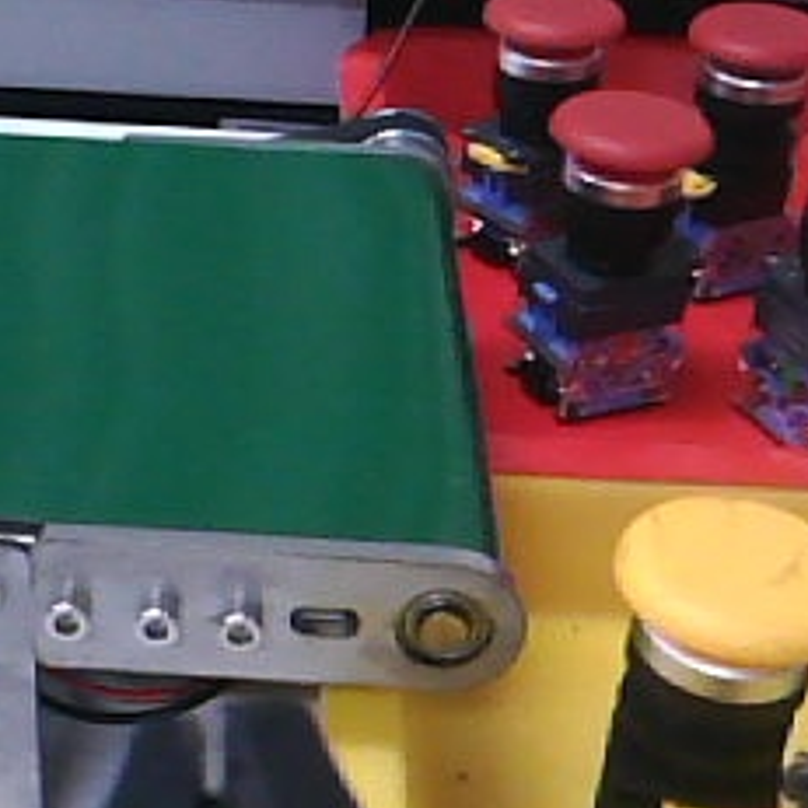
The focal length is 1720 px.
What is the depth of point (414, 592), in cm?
28.1
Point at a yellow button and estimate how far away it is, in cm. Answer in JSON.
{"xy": [750, 589], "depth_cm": 26.5}
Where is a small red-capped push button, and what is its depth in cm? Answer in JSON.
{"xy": [631, 145], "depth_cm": 40.0}
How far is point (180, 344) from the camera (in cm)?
33.6
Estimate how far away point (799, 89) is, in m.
0.46
